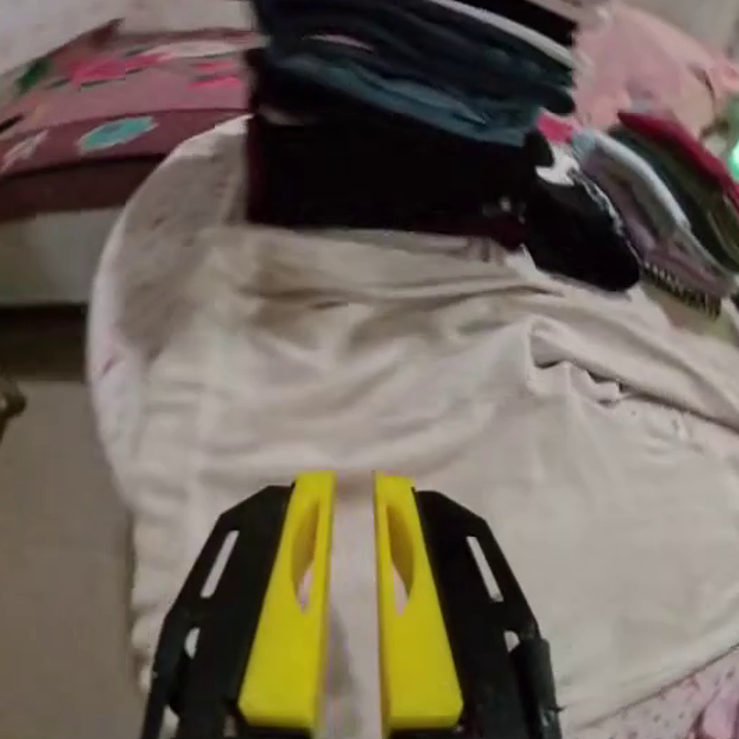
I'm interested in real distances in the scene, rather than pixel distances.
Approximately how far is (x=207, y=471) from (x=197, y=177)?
1.535ft

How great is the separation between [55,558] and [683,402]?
159.6cm

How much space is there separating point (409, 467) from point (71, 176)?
109.7 cm

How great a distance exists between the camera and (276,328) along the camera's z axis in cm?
39.2

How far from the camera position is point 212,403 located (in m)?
0.33

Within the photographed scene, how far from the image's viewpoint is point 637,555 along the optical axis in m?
0.33

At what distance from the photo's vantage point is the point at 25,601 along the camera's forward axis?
76.3cm

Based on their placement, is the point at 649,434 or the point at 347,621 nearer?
the point at 347,621

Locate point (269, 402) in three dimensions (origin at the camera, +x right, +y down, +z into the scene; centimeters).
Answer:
(-8.8, 2.7, 34.1)

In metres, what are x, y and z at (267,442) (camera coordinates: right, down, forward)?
(-0.086, 0.059, 0.318)

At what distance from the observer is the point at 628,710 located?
22.9 centimetres

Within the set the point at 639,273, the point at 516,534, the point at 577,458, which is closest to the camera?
the point at 516,534

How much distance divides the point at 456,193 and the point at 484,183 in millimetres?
42

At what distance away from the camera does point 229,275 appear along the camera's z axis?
0.42m

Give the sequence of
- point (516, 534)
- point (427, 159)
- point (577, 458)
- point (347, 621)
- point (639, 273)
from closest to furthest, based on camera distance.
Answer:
point (347, 621) < point (516, 534) < point (577, 458) < point (427, 159) < point (639, 273)

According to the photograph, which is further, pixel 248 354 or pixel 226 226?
pixel 226 226

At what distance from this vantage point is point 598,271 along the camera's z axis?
1.936 ft

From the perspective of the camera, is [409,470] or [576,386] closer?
[409,470]

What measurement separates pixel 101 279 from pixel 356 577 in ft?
1.38

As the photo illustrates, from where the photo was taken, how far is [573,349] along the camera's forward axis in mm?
487

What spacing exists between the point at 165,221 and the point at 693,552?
779mm

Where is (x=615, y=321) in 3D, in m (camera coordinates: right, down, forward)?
(0.371, -0.093, 0.546)

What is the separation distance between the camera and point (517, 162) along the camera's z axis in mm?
498
